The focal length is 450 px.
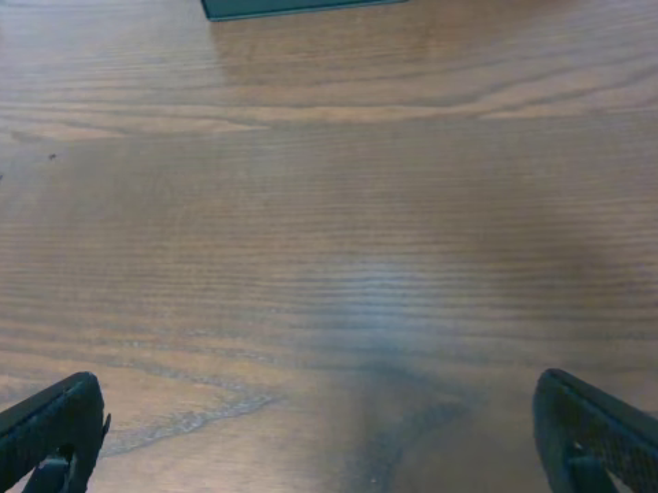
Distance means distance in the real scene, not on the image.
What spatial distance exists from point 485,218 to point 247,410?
6.22 inches

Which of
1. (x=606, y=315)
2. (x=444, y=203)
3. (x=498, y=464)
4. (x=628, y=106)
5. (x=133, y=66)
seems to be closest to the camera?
(x=498, y=464)

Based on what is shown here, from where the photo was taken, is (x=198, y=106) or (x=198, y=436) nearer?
(x=198, y=436)

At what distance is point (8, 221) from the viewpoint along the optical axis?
0.281 m

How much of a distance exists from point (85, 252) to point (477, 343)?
22.4cm

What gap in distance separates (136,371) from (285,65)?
24.9cm

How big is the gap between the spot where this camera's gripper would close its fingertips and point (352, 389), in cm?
11.0

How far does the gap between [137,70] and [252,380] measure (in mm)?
290

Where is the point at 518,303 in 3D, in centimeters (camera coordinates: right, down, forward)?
(9.0, 2.7, 21.5)

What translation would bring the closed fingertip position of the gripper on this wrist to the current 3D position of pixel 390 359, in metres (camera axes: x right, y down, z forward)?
(0.032, 0.018, 0.111)

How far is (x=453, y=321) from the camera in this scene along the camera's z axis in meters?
0.214

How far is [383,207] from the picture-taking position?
25.7 cm

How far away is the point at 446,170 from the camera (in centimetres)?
26.7

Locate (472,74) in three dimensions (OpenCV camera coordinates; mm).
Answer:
(101, -121, 315)

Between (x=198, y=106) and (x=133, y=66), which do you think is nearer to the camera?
(x=198, y=106)

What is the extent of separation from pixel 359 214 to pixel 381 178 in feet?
0.098

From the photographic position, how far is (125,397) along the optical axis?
20.7 centimetres

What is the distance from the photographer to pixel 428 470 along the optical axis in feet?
0.587

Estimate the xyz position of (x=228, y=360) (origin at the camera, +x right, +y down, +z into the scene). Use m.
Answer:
(-0.049, 0.055, 0.213)

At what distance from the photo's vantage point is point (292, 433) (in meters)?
0.191

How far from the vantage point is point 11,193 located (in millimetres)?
295

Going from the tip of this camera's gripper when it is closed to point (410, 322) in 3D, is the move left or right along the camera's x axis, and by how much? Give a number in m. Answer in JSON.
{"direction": "right", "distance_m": 0.043}

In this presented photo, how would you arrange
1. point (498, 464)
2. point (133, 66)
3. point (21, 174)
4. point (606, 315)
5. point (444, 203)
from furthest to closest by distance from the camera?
point (133, 66) > point (21, 174) > point (444, 203) > point (606, 315) > point (498, 464)

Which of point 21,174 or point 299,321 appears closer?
point 299,321

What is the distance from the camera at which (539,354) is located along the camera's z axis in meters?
0.201

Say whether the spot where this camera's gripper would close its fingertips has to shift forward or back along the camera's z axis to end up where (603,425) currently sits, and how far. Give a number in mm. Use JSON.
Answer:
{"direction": "back", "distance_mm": 20}

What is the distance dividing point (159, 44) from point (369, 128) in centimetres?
22.1
